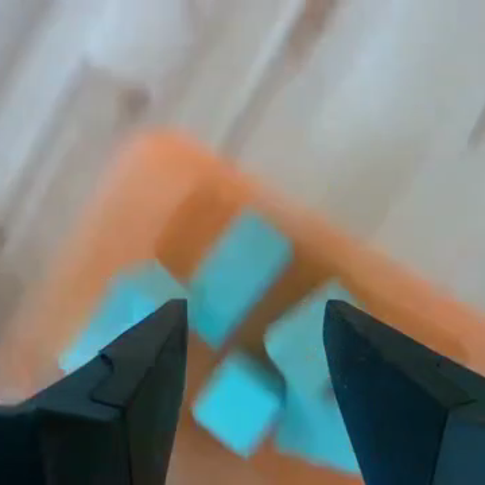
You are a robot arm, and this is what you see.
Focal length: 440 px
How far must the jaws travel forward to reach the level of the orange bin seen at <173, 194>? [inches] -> 5.0 inches
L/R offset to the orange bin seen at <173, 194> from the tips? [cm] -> 3.7 centimetres to the left
